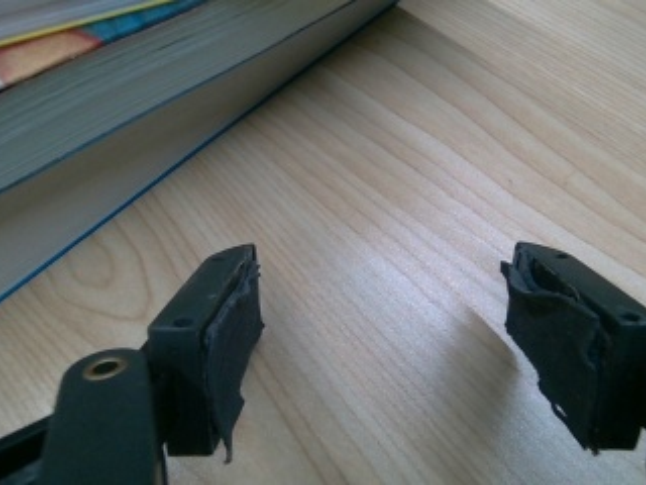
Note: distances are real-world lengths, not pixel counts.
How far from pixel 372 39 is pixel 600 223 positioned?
0.104m

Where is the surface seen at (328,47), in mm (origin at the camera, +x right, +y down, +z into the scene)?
(2, -70, 157)

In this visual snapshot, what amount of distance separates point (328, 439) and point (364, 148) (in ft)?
0.278

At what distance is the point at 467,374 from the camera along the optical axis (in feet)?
0.336

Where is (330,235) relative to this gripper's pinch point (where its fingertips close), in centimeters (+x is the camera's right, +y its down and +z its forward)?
(-1.3, -1.1, 1.0)

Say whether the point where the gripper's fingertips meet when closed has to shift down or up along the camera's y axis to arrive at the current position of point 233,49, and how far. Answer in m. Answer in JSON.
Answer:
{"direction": "up", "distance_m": 0.053}

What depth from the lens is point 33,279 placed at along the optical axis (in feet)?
0.372

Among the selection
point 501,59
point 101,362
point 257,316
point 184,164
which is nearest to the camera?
point 101,362

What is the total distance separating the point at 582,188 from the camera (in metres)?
0.131

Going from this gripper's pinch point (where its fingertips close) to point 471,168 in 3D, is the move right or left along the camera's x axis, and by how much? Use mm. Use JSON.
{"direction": "right", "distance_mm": 31}

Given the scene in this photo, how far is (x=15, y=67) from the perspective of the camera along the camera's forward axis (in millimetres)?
76

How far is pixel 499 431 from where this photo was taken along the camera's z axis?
3.78 inches

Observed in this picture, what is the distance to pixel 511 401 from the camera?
99 millimetres

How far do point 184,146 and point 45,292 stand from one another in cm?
5.2

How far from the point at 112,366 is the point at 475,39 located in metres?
0.167

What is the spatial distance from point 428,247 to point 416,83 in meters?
0.067

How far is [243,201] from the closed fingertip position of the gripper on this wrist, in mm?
45

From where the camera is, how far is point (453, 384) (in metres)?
0.101

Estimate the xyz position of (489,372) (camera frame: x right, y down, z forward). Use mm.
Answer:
(40, 31, 103)

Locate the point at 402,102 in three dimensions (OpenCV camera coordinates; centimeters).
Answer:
(2.7, -4.8, 14.8)

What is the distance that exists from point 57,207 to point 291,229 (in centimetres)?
5.6

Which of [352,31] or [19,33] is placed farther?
[352,31]

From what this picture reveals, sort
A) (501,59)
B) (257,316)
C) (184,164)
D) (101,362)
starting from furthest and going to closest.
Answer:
(501,59) → (184,164) → (257,316) → (101,362)

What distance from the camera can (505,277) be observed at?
11.4 cm

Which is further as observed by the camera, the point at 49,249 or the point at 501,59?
the point at 501,59

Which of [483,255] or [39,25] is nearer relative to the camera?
[39,25]

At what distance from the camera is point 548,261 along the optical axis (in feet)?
0.272
